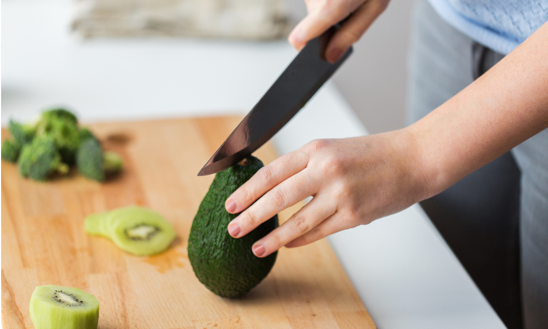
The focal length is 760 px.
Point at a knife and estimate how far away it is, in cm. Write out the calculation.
Position in the image: (278, 103)
Edges: (203, 175), (339, 24)
Size in the image = sqrt((339 - 203)^2 + (175 - 24)^2) = 203 px
Actual size: about 17.0 cm
Depth = focal length * actual size / size in the image = 760 * 17.0 / 203 = 63.6 cm
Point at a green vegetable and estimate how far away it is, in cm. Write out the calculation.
Position in the image: (223, 248)
Edges: (227, 296), (229, 168)
Size in the image = sqrt((229 - 227)^2 + (296 - 168)^2) = 128 px
Actual size: about 10.3 cm
Depth = focal length * actual size / size in the image = 760 * 10.3 / 128 = 61.2 cm
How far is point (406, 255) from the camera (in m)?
0.72
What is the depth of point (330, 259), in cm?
69.9
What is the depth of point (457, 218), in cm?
83.7
